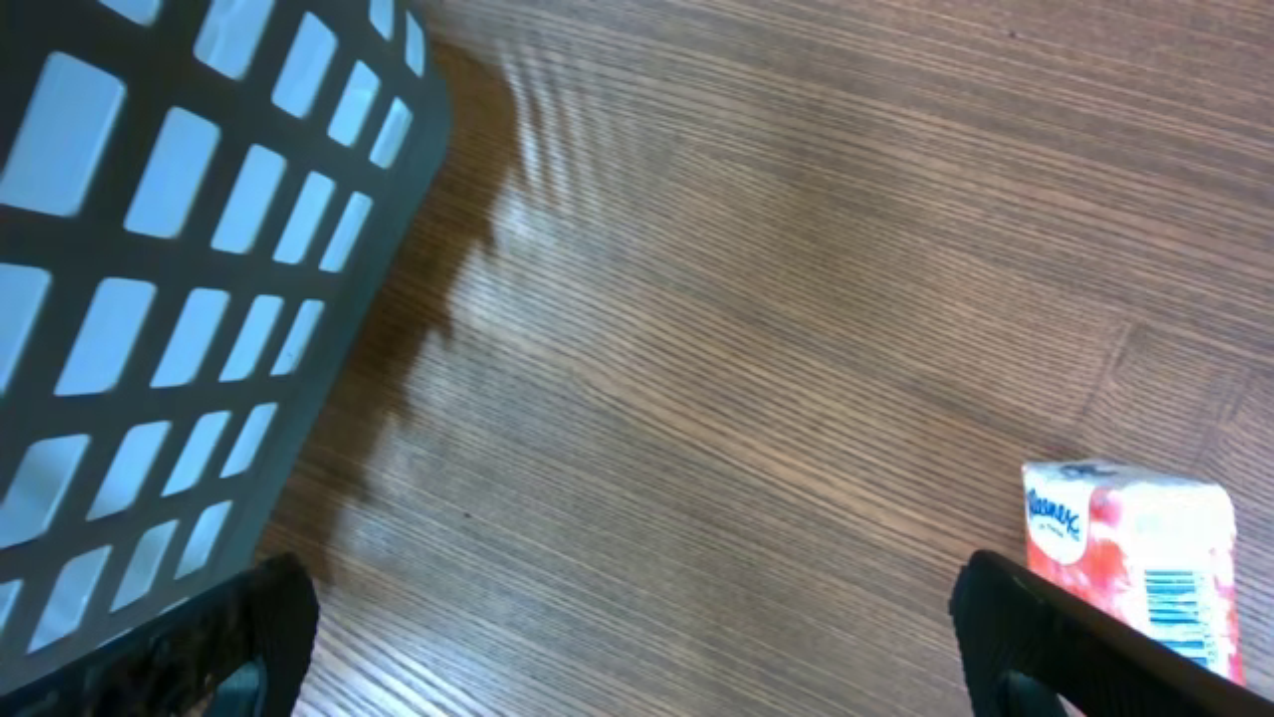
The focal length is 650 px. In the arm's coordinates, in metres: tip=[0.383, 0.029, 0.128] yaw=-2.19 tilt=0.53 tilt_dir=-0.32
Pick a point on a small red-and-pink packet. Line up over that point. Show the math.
Small red-and-pink packet: at (1129, 526)
Spot straight below the gripper: (701, 474)
Gap right in the image ≈ 0.113 m
Gap up in the image ≈ -0.004 m
Image right, in the arm's axes = (cos(yaw), sin(yaw)) = (cos(-2.19), sin(-2.19)) = (-0.580, -0.814)
Image up, in the arm's axes = (-sin(yaw), cos(yaw)) = (0.814, -0.580)
Move = gap right * image right + gap up * image up = 0.113 * (-0.580, -0.814) + (-0.004) * (0.814, -0.580) = (-0.069, -0.090) m
Goal = tip + move = (0.383, 0.029) + (-0.069, -0.090) = (0.314, -0.061) m
Distance to move = sqrt((-0.069)^2 + (-0.090)^2) = 0.113 m
Lined up before moving (within 0.02 m)? 0.113 >= 0.02, so no
